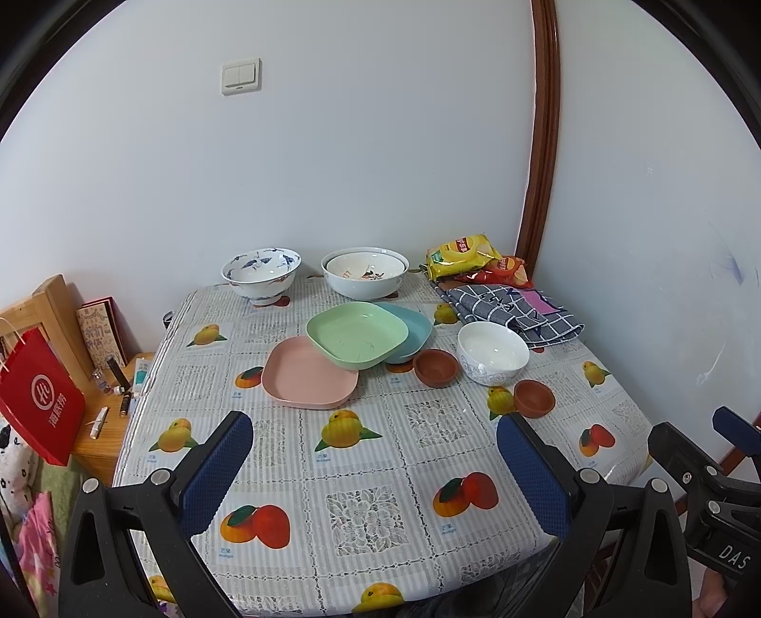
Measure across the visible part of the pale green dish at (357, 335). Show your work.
Actual size ≈ 13.1 cm
Opposite edges: (322, 351), (394, 315)
Size in the image = √((394 − 322)² + (351 − 315)²) = 80 px
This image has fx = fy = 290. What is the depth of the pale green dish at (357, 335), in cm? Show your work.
Distance = focal length × actual size / size in the image = 290 × 13.1 / 80 = 47.5 cm
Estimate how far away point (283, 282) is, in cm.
56.8
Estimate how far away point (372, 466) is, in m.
0.33
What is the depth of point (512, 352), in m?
0.45
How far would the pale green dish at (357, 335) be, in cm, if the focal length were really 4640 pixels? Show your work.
Distance = focal length × actual size / size in the image = 4640 × 13.1 / 80 = 759.8 cm
